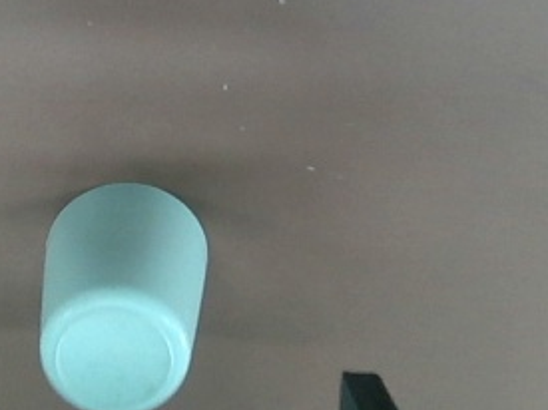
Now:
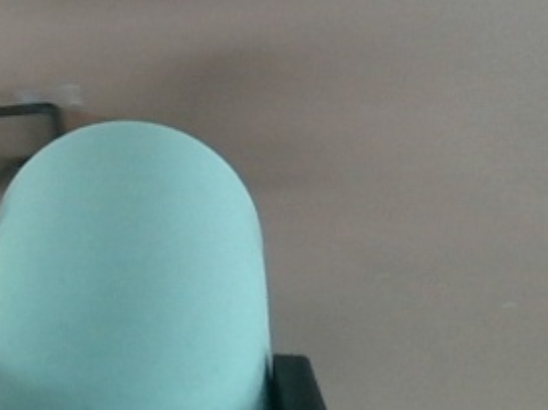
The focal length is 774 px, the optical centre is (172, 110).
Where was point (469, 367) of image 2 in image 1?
out of view
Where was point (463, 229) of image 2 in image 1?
out of view
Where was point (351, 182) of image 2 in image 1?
out of view
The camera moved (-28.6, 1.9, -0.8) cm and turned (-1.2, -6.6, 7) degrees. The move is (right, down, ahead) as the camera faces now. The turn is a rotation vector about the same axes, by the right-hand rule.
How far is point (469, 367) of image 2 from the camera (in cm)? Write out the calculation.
In image 1: out of view, so can't triangulate
Depth by eye ≈ 41.8 cm
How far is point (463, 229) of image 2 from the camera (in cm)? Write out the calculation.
In image 1: out of view, so can't triangulate
Depth by eye ≈ 39.3 cm
